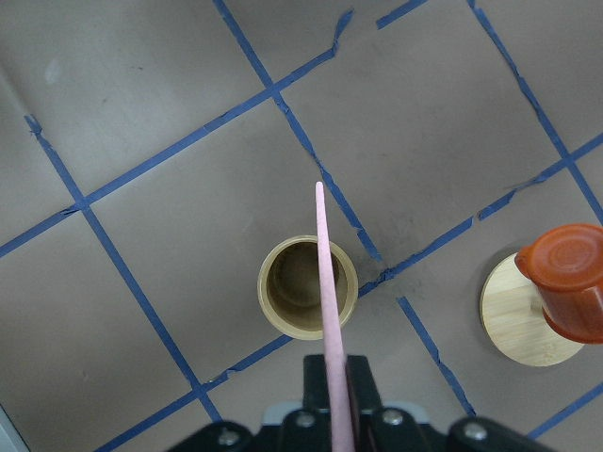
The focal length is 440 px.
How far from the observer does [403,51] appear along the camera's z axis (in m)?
0.478

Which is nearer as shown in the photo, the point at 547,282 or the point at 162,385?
the point at 547,282

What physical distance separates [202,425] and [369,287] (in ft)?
0.771

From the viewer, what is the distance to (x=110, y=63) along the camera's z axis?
47.1cm

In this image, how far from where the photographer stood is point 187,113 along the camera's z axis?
47.2cm

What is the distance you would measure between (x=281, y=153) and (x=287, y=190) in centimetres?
4.1

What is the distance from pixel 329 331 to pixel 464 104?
1.276 feet

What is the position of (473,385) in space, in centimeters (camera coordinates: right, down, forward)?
(18.3, 17.9, 47.8)

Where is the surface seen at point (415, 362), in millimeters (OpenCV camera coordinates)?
(118, 152, 477)

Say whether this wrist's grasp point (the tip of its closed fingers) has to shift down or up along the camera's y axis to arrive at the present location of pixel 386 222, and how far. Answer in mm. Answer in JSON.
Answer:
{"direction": "up", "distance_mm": 60}

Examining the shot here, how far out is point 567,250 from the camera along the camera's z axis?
340mm

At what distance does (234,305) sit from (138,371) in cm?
12.4

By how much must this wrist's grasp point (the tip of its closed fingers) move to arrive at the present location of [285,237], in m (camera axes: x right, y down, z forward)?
(-0.035, -0.044, 0.315)

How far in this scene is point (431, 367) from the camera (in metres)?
0.477

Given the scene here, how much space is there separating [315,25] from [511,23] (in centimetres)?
21.7

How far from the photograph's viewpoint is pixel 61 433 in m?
0.467

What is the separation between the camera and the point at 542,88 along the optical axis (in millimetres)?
481

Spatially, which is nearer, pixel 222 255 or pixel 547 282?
pixel 547 282

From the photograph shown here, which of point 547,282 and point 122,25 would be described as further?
point 122,25

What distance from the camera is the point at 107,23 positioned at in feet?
1.546

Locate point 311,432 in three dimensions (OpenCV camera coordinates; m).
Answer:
(0.001, 0.052, 0.107)

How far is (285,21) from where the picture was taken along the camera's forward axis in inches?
18.72

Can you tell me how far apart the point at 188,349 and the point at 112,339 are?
0.271 ft

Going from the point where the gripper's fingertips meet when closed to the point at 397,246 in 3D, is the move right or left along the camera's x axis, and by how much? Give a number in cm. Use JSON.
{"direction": "right", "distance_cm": 8.8}

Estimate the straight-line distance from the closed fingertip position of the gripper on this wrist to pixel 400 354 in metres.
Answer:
0.341
